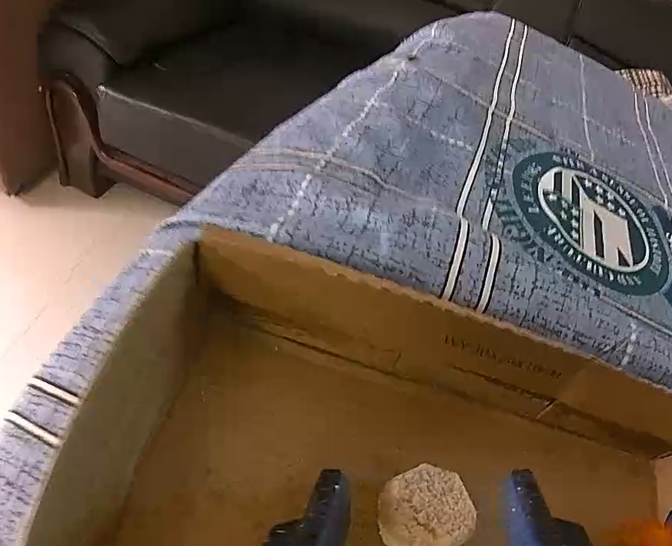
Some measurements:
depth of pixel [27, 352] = 92 cm
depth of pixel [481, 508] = 13 cm
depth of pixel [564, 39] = 97 cm
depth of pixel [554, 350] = 13 cm
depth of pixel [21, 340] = 93 cm
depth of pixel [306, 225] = 19 cm
